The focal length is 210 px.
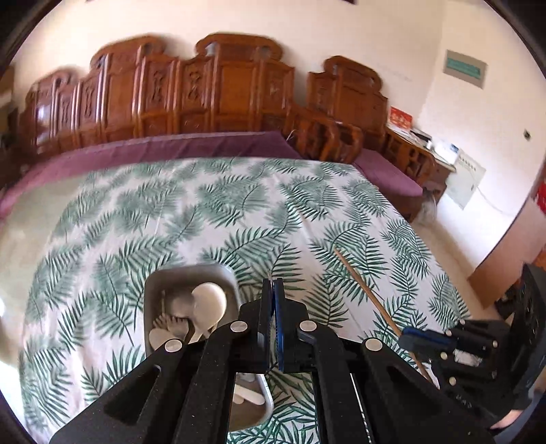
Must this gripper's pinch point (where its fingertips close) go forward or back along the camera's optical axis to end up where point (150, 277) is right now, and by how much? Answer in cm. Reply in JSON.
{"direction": "forward", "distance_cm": 10.2}

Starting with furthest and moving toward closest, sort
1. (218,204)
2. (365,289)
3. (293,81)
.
(293,81) → (218,204) → (365,289)

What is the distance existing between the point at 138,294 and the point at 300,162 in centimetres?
60.3

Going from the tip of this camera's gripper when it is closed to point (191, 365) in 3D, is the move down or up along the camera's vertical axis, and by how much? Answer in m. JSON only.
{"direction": "down", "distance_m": 0.018}

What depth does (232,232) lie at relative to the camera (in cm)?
39.2

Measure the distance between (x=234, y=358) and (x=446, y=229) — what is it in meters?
2.012

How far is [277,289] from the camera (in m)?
0.117

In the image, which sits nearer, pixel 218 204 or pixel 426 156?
pixel 218 204

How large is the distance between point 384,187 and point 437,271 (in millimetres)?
636

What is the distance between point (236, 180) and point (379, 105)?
4.665ft

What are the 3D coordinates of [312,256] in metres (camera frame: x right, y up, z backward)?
(0.072, -0.044, -0.380)

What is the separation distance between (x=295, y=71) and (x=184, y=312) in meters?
1.400

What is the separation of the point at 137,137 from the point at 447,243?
2440 mm

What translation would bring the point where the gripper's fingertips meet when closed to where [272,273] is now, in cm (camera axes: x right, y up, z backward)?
(0.0, -3.3, -21.0)

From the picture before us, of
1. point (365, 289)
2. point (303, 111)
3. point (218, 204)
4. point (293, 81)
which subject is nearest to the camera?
point (365, 289)

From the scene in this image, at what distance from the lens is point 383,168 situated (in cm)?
108.6

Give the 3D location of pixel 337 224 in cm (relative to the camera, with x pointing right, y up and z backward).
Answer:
(14.7, 1.8, -46.5)

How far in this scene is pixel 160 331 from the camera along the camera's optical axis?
0.663 ft

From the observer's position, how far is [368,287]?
347mm

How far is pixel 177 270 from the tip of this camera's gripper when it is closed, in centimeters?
17.8

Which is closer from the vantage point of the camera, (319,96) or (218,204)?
(218,204)

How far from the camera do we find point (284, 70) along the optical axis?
98.6 centimetres

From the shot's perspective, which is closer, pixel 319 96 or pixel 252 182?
pixel 252 182

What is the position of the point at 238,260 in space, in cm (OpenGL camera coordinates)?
(-5.8, -4.7, -34.3)

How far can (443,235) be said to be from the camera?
1.397m

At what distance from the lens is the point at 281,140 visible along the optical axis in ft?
3.585

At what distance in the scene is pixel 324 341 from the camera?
0.235 ft
